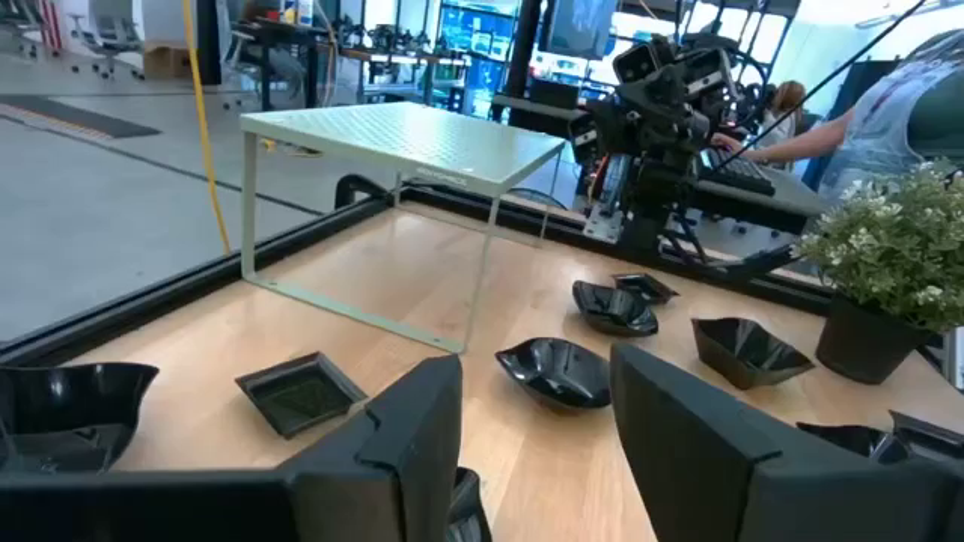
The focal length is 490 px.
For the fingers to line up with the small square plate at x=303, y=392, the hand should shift 13.3 centimeters to the left.
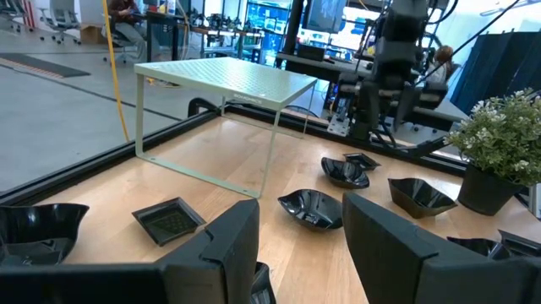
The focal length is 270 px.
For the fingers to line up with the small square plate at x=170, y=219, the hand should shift 13.3 centimeters to the left.
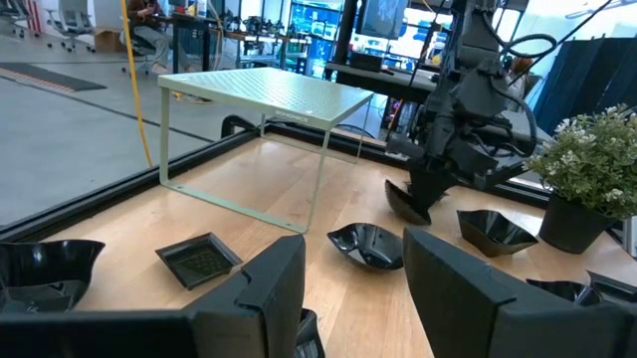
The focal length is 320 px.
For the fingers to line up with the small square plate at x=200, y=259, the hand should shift 13.3 centimeters to the left.
